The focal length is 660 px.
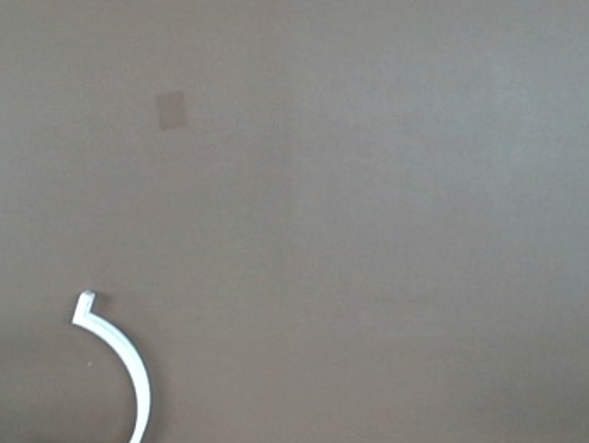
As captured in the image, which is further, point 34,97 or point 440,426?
point 440,426

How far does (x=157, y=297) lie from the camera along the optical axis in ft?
1.791

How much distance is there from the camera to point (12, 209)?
534mm

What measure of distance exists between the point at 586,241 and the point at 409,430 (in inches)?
8.50

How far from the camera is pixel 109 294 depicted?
54.2cm

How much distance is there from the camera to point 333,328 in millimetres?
560

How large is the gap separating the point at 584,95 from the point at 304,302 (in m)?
0.285

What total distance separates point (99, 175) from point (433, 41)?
29.6cm

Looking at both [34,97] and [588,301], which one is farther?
[588,301]

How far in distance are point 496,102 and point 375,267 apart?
0.547ft

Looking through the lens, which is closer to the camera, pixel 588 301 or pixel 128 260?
pixel 128 260

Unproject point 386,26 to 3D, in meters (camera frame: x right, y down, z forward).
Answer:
(0.073, -0.158, 0.562)

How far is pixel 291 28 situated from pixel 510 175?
21.8cm

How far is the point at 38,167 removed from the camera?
1.758 feet

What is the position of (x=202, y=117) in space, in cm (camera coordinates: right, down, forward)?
(-7.7, -8.5, 54.8)

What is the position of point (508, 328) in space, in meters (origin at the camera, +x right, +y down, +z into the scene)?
(0.179, 0.091, 0.574)

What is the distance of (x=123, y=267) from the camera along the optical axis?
21.38 inches

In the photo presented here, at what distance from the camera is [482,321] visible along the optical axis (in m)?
0.572

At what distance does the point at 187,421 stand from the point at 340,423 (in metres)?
0.131

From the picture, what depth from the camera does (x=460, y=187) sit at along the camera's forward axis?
569 mm

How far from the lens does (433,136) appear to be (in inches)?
22.29
